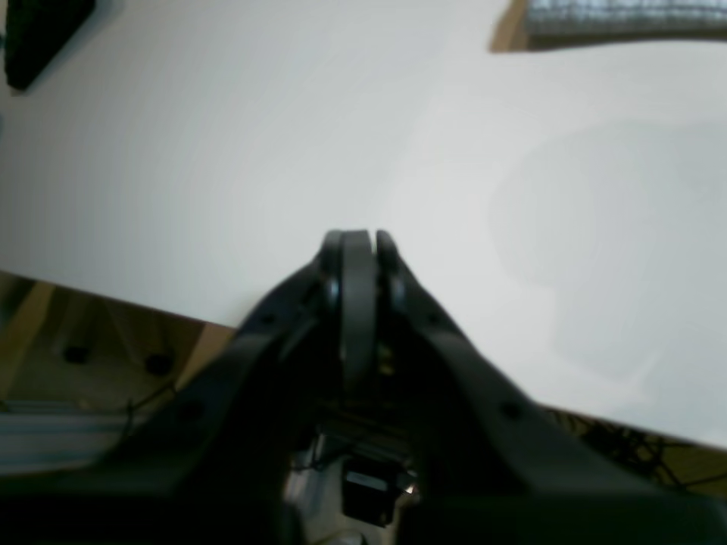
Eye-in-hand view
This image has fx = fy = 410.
What distance separates the spot at 594,83 from the camera? Use inches. Roughly is fine.
Answer:
roughly 6 inches
Under 62 inches from the camera, the spot at 92,334?
Answer:
yes
From the camera, how far is the spot at 585,60? Use inches. Roughly is fine.
Answer:
roughly 6 inches
Depth reading at the spot at 713,50? Use inches. Roughly is fine.
Answer:
roughly 5 inches
From the spot at 268,238, how far is the spot at 507,266? Use inches. Roughly is fine.
Answer:
roughly 5 inches
Can you tell me which is farther away, the spot at 496,236 or the spot at 268,238?
Answer:
the spot at 268,238
Camera distance of the spot at 507,266? Use inches. Roughly is fine.
Answer:
roughly 6 inches
I'm wondering how far the spot at 594,83 is from the spot at 496,236. Use inches. Roughly is fine.
Answer:
roughly 3 inches
